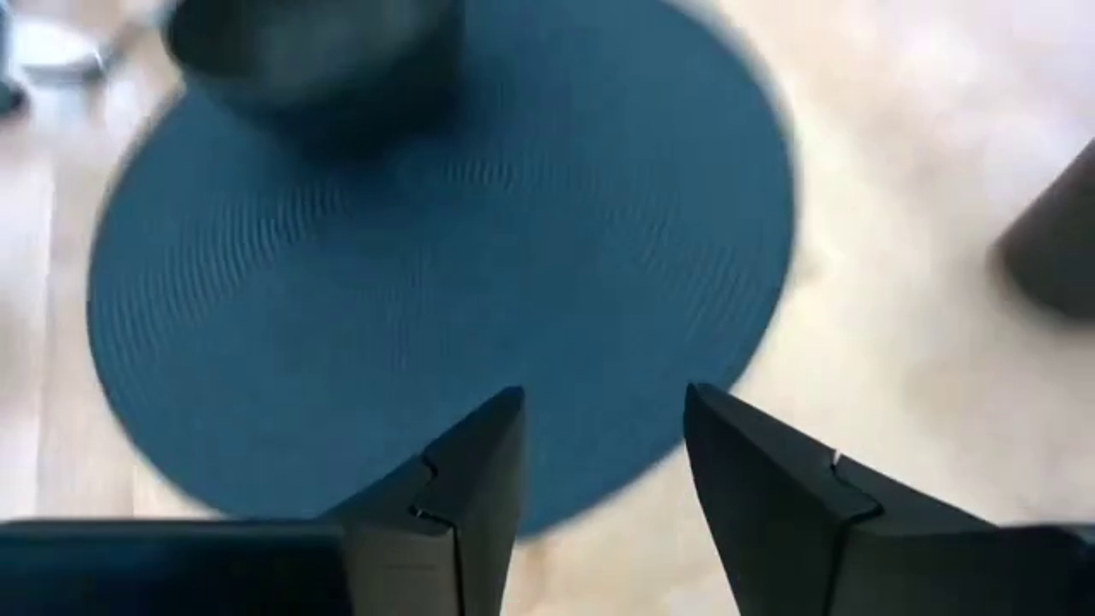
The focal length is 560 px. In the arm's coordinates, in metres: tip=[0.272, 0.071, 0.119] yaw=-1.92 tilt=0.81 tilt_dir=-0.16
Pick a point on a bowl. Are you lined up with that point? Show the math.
Bowl: at (313, 79)
Where the gripper would land if lowered vertically: (634, 489)
Gap right in the image ~ -0.120 m
Gap up in the image ~ 0.156 m
Image right, in the arm's axes = (cos(yaw), sin(yaw)) = (cos(-1.92), sin(-1.92)) = (-0.342, -0.940)
Image up, in the arm's axes = (-sin(yaw), cos(yaw)) = (0.940, -0.342)
Move = gap right * image right + gap up * image up = -0.120 * (-0.342, -0.940) + 0.156 * (0.940, -0.342) = (0.188, 0.059) m
New position = tip + move = (0.272, 0.071) + (0.188, 0.059) = (0.460, 0.130) m
Distance to move = sqrt(0.188**2 + 0.059**2) = 0.197 m
Lined up (within 0.02 m)? 0.197 >= 0.02, so no
